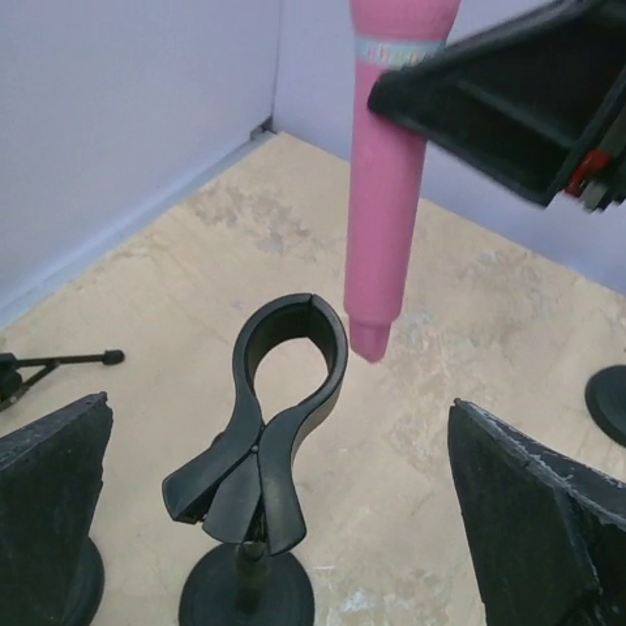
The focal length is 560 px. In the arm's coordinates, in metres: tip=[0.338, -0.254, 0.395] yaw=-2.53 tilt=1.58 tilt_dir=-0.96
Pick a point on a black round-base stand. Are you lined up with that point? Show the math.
Black round-base stand: at (249, 587)
Spot straight below the gripper: (273, 498)
Error right in the picture ≈ -0.012 m
Error up in the picture ≈ 0.056 m, after correcting for the viewing angle (in raw pixels, the point is below the landing spot)
Picture right, in the arm's axes = (cos(yaw), sin(yaw)) = (cos(-2.53), sin(-2.53)) = (-0.819, -0.574)
Picture up, in the arm's axes = (-sin(yaw), cos(yaw)) = (0.574, -0.819)
Move = error right × picture right + error up × picture up = -0.012 × (-0.819, -0.574) + 0.056 × (0.574, -0.819) = (0.042, -0.039) m
New position = tip + move = (0.338, -0.254) + (0.042, -0.039) = (0.380, -0.293) m
Length of the move = √(0.042² + (-0.039)²) = 0.057 m
Lined up (within 0.02 m)? 0.057 ≥ 0.02, so no
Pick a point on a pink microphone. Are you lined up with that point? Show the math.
Pink microphone: at (403, 26)
Spot straight below the gripper: (273, 498)
Error right in the picture ≈ 0.039 m
Error up in the picture ≈ 0.134 m
Picture right, in the arm's axes = (cos(yaw), sin(yaw)) = (cos(-2.53), sin(-2.53)) = (-0.819, -0.574)
Picture up, in the arm's axes = (-sin(yaw), cos(yaw)) = (0.574, -0.819)
Move = error right × picture right + error up × picture up = 0.039 × (-0.819, -0.574) + 0.134 × (0.574, -0.819) = (0.045, -0.132) m
New position = tip + move = (0.338, -0.254) + (0.045, -0.132) = (0.383, -0.386) m
Length of the move = √(0.045² + (-0.132)²) = 0.139 m
Lined up (within 0.02 m)? 0.139 ≥ 0.02, so no
